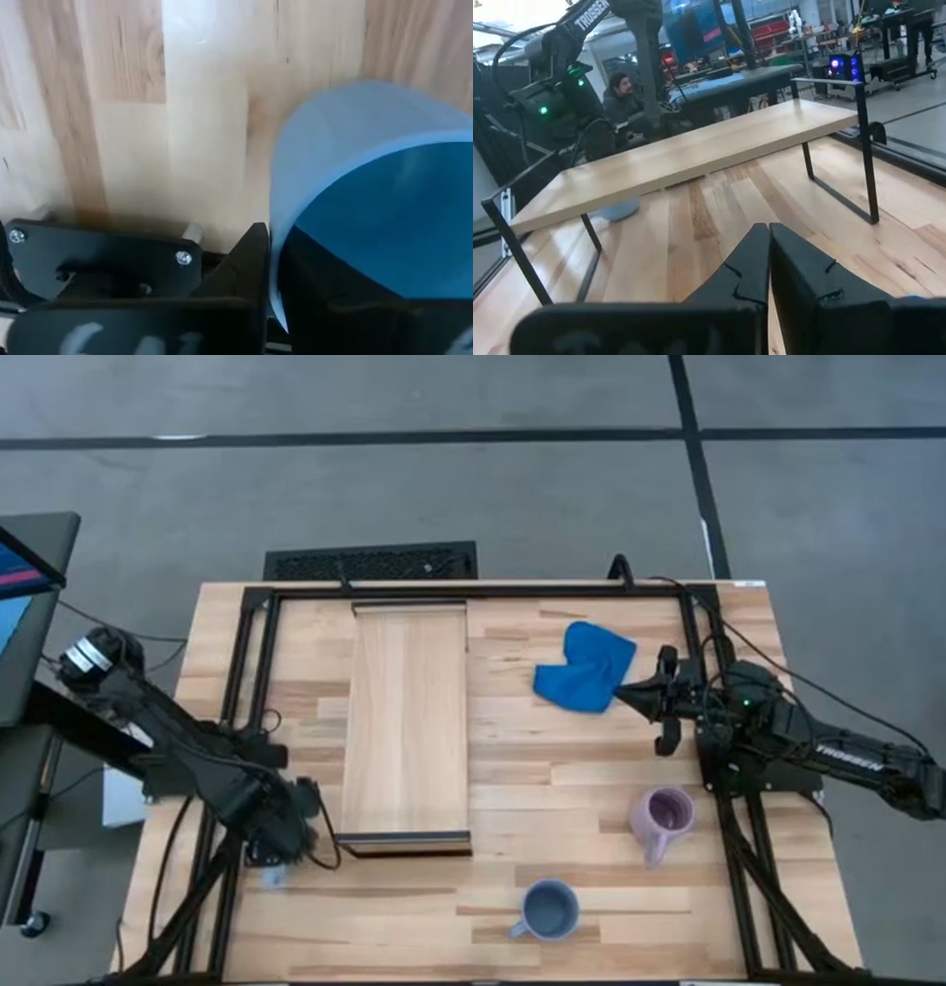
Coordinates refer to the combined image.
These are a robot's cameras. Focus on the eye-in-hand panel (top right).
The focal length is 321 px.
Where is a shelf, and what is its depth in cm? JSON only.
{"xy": [686, 148], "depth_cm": 41.3}
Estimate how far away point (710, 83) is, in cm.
124.6
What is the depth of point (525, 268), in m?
0.32
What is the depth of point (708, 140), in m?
0.42
